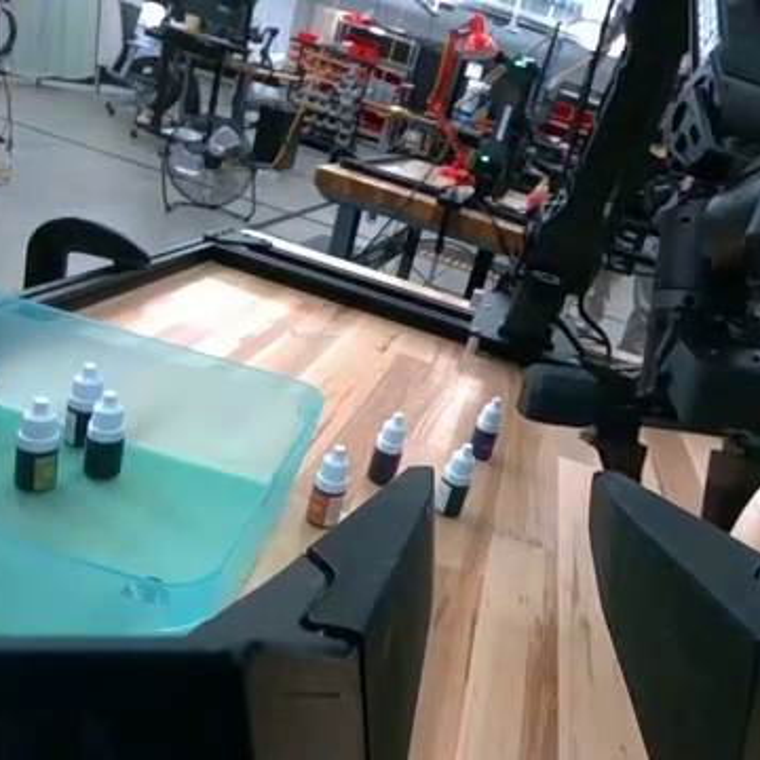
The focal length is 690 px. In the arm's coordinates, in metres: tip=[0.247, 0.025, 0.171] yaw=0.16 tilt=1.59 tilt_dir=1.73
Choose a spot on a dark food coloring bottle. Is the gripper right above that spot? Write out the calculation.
Dark food coloring bottle: at (104, 452)
Going straight down, the gripper lands: below the picture
Offset right in the picture ≈ -0.165 m
Offset up in the picture ≈ 0.231 m
Picture right, in the arm's axes = (cos(yaw), sin(yaw)) = (cos(0.16), sin(0.16)) = (0.987, 0.159)
Picture up, in the arm's axes = (-sin(yaw), cos(yaw)) = (-0.159, 0.987)
Move = offset right × picture right + offset up × picture up = -0.165 × (0.987, 0.159) + 0.231 × (-0.159, 0.987) = (-0.200, 0.202) m
New position = tip + move = (0.247, 0.025) + (-0.200, 0.202) = (0.047, 0.227) m
Distance to move = √((-0.200)² + 0.202²) = 0.284 m
Lined up (within 0.02 m)? 0.284 ≥ 0.02, so no
